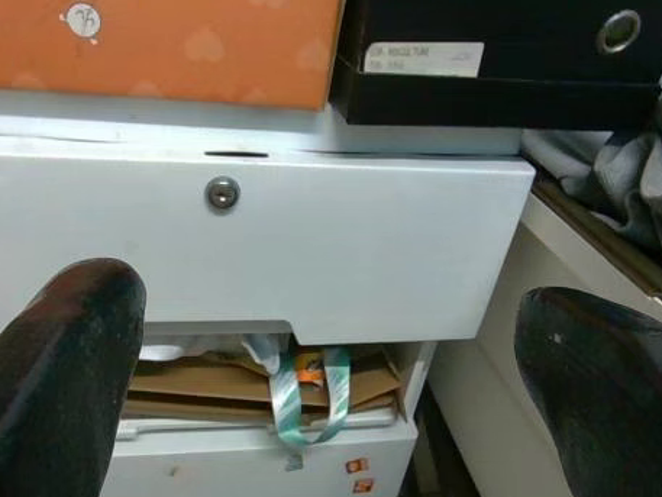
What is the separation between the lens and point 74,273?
0.087 meters

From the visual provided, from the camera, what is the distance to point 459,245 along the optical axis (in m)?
0.419

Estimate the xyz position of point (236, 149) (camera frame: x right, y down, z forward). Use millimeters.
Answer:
(-58, -60, 364)

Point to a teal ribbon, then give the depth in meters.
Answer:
(338, 389), 0.500 meters

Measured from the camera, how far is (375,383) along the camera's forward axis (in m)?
0.522

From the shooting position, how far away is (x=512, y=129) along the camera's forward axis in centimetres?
38.9

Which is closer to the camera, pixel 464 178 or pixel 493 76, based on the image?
pixel 493 76

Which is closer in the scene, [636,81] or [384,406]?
[636,81]

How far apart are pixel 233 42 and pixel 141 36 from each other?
50mm

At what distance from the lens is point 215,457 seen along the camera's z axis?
20.49 inches

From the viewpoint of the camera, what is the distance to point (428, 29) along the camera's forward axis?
0.322 metres

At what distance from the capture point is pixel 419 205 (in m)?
0.395

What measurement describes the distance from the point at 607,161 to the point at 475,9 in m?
0.142

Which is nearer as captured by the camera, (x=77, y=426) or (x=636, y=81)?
(x=77, y=426)

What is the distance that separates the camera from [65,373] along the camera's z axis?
0.216 ft

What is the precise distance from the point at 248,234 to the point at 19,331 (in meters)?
0.315

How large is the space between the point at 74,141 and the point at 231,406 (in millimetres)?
271

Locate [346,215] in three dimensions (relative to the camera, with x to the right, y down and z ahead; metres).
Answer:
(0.011, -0.021, 0.389)
